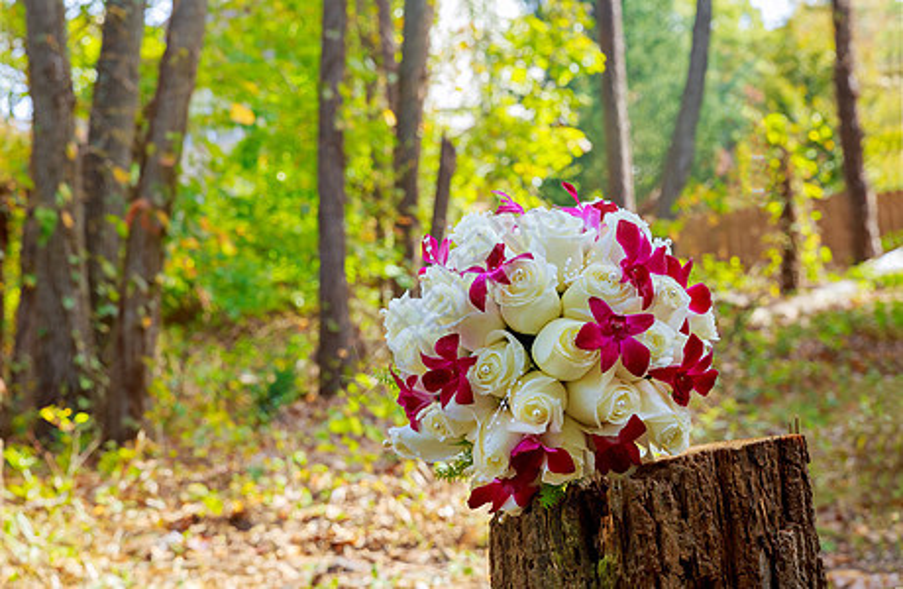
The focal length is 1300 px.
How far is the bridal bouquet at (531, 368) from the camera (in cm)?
101.3
